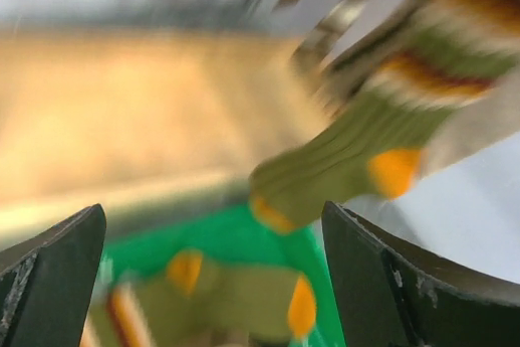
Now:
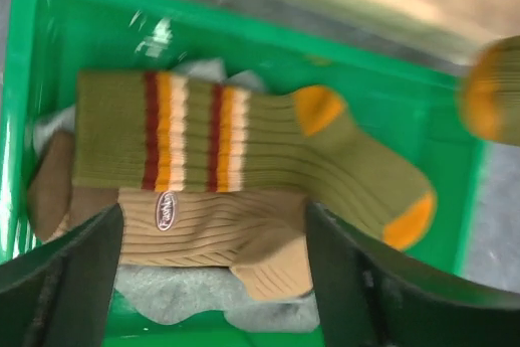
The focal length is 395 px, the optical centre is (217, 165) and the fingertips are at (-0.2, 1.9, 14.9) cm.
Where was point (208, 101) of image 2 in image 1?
[105, 314]
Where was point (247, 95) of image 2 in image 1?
[131, 292]
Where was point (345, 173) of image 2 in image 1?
[228, 301]
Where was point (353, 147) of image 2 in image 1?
[225, 280]
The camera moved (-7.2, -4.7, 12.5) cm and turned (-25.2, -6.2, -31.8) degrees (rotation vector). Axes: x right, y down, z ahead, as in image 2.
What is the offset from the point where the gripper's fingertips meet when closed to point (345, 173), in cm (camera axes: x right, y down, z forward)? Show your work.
Match in image 1: (228, 301)
Lens distortion: small
Without the rotation = (228, 301) rotated by (25.2, 6.2, 31.8) degrees = (244, 128)
Parallax in x = 244 - 345 = -101 px
Pixels from centre = 244 - 217 = 27 px
Depth = (focal length · move right - pixels from centre · move ahead) / parallax = (395 · (-7.2) - 27 · 12.5) / (-101) = (-2844 - 337.5) / (-101) = -3181.5 / (-101) = 31.5 cm
Right of the camera = (x - centre x) · depth / focal length = (345 - 217) · 31.5 / 395 = 10.2 cm
Down from the camera = (y - centre y) · depth / focal length = (173 - 165) · 31.5 / 395 = 0.6 cm
Offset = (right, down, depth) - fingertips = (10.2, 0.6, 31.5) - (-0.2, 1.9, 14.9) = (10.4, -1.3, 16.6) cm
Is that point where the fingertips would close? no
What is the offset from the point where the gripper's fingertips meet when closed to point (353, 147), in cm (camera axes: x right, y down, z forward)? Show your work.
Match in image 1: (225, 280)
Lens distortion: small
Without the rotation = (225, 280) rotated by (25.2, 6.2, 31.8) degrees = (252, 110)
Parallax in x = 252 - 353 = -101 px
Pixels from centre = 252 - 217 = 35 px
Depth = (focal length · move right - pixels from centre · move ahead) / parallax = (395 · (-7.2) - 35 · 12.5) / (-101) = (-2844 - 437.5) / (-101) = -3281.5 / (-101) = 32.5 cm
Right of the camera = (x - centre x) · depth / focal length = (353 - 217) · 32.5 / 395 = 11.2 cm
Down from the camera = (y - centre y) · depth / focal length = (147 - 165) · 32.5 / 395 = -1.5 cm
Offset = (right, down, depth) - fingertips = (11.2, -1.5, 32.5) - (-0.2, 1.9, 14.9) = (11.4, -3.4, 17.6) cm
Is that point where the fingertips would close? no
